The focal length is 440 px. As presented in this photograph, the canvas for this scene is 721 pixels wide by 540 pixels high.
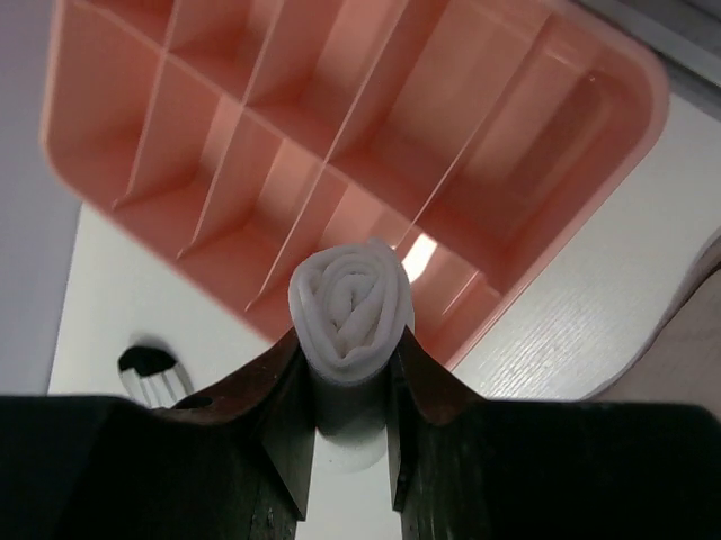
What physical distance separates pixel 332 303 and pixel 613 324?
23.8 centimetres

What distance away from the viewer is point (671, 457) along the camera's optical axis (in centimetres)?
3.1

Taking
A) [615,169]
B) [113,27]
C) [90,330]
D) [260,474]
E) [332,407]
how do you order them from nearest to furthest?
[260,474]
[332,407]
[615,169]
[113,27]
[90,330]

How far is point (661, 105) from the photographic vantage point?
0.555 ft

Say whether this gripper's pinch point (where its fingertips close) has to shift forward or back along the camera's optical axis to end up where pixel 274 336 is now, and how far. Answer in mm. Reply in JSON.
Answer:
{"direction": "forward", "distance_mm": 140}

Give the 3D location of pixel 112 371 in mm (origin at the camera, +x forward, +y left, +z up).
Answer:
(495, 290, -117)

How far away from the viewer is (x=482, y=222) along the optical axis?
11.35 inches

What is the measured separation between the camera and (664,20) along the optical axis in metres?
0.241

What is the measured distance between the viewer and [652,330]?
0.909 ft

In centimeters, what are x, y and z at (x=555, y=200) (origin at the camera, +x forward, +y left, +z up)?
(24.8, -10.5, 3.8)

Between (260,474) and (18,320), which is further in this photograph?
(18,320)

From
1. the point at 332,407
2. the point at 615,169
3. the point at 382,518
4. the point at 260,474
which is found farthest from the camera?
the point at 382,518

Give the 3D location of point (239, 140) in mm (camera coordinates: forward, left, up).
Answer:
(269, 79, 78)

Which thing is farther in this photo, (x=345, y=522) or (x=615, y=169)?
(x=345, y=522)

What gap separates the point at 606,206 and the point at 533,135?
61 millimetres

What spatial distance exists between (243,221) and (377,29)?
167 mm

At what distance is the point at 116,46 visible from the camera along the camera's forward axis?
0.887 ft

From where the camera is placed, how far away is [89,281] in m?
0.454

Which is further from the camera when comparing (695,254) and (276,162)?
(276,162)

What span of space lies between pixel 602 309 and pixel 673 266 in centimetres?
4.8

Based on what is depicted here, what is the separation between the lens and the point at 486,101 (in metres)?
0.263

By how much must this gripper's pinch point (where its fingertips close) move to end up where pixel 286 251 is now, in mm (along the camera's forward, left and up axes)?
(145, 50, 29)

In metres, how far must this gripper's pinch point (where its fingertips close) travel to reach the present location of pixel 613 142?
0.161

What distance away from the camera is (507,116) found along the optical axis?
0.860 ft

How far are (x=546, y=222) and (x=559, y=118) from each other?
67 millimetres

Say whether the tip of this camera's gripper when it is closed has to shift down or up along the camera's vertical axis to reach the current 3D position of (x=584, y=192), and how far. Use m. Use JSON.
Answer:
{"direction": "up", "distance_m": 0.053}

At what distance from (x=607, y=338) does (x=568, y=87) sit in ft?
0.526
